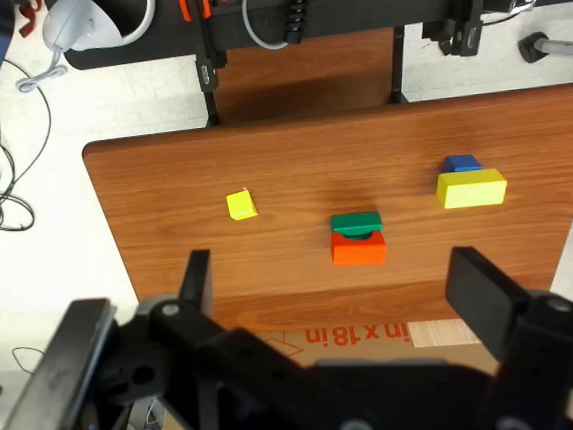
**how far is the orange block at column 360, row 251 from the point at column 379, row 96 in real life
(in cm) Roughly is fine.**
It's about 70 cm.

**Which is the far one, the blue cube at column 461, row 162 or the point at column 62, row 266?**
The point at column 62, row 266 is further away.

**How far apart are the blue cube at column 461, row 162 and the point at column 274, row 307 in real space, point to point? (in cm) Roughly is fine.**
Estimated: 33 cm.

**what is distance of the orange block at column 360, row 251 to the camera
(in cm) Roughly is fine.**
It's roughly 55 cm from the lens.

**Does the point at column 327, row 295 or the yellow block at column 474, row 190 sit farther from the camera?**
The point at column 327, row 295, by depth.

**How do the point at column 379, row 96 and the point at column 534, row 248 compare, which is closer to the camera?**
That's the point at column 534, row 248.

